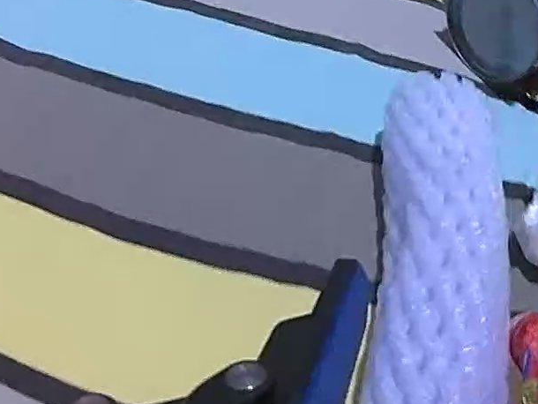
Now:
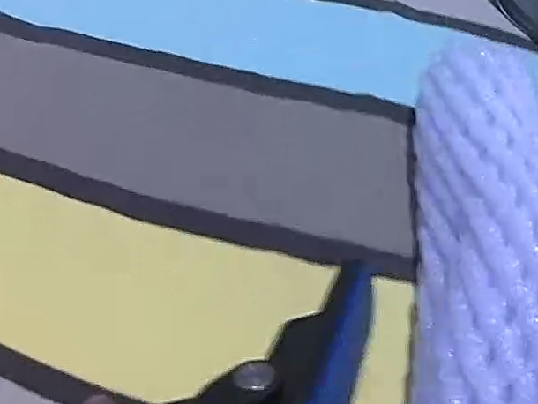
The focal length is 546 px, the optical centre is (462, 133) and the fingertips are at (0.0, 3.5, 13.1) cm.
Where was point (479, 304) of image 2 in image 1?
[432, 325]
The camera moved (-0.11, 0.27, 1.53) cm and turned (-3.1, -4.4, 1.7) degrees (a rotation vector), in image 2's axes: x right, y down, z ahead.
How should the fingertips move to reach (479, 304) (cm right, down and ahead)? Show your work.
In image 1: (432, 325)
Lens distortion: too large to triangulate
Depth: about 9.9 cm
Right of the camera = (x - centre x) * depth / focal length = (479 - 462) * 9.9 / 546 = 0.3 cm
Down from the camera = (y - centre y) * depth / focal length = (304 - 133) * 9.9 / 546 = 3.1 cm
Offset = (right, down, depth) - fingertips = (0.3, 3.1, 9.9) - (0.0, 3.5, 13.1) = (0.3, -0.4, -3.2) cm
If I closed now, would that point be between the fingertips? maybe
